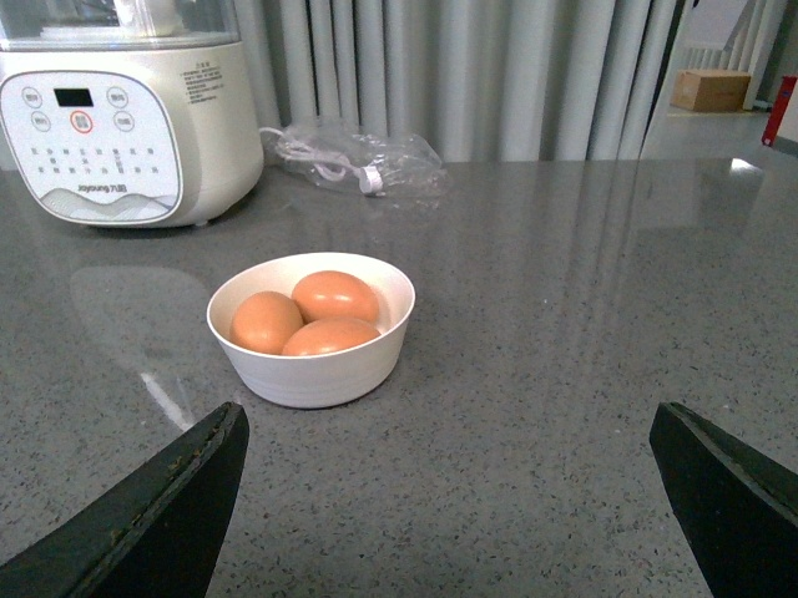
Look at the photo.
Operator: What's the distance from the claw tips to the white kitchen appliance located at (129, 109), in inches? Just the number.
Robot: 16.9
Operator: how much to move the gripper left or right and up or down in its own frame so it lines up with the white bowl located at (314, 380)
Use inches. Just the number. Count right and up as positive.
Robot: (-2.0, -3.6)
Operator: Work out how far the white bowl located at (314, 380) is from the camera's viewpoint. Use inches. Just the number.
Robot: 10.0
